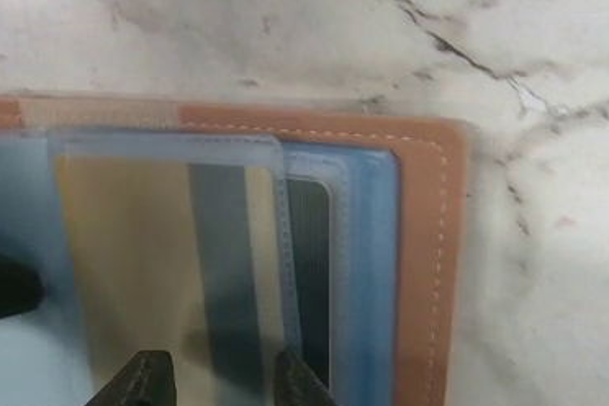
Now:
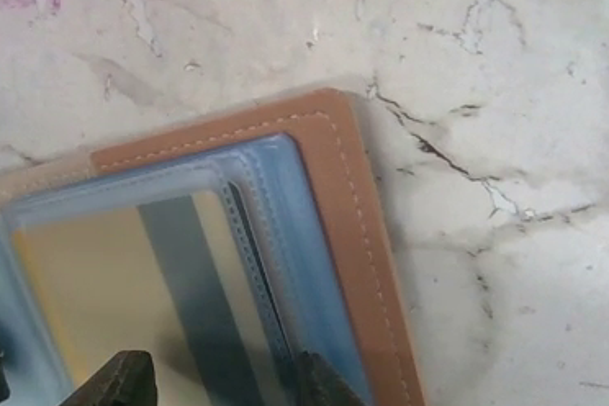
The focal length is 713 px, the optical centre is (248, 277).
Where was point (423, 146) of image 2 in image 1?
[440, 45]
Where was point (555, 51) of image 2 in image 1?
out of view
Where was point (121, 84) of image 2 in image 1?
[128, 11]
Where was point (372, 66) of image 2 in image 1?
out of view
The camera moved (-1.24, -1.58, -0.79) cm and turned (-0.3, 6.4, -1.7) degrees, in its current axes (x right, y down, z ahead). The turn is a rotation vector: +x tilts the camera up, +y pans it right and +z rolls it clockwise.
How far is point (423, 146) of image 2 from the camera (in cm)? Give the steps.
In image 1: (440, 45)
Lens distortion: small
Without the rotation = (440, 45) rotated by (0.3, -6.4, 1.7) degrees = (364, 51)
Disparity in y = 51 - 146 = -95 px
Pixels from centre = 51 - 277 = -226 px
Depth = (focal length * move down - pixels from centre * move ahead) / disparity = (713 * (-1.58) - (-226) * (-0.79)) / (-95) = (-1126.54 - 178.54) / (-95) = -1305.08 / (-95) = 13.7 cm
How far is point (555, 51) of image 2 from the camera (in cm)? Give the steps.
In image 1: out of view, so can't triangulate
Estimated depth: about 12.3 cm
